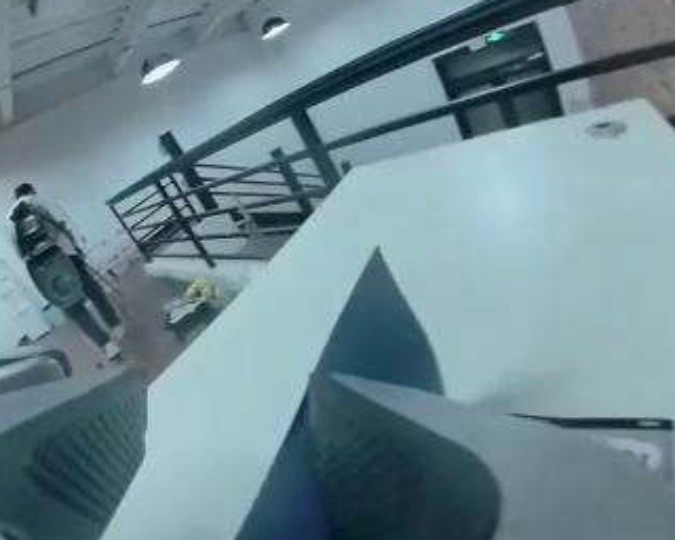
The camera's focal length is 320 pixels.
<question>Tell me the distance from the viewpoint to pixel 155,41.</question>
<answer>3.89 m</answer>
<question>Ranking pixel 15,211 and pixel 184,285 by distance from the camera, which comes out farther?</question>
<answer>pixel 184,285</answer>
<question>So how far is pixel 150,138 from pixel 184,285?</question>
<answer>3.00 m</answer>
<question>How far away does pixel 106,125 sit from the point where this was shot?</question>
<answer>3.45 m</answer>
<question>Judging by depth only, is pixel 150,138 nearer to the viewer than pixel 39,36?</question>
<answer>nope</answer>
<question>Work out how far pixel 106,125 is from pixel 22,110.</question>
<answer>1.25 m</answer>
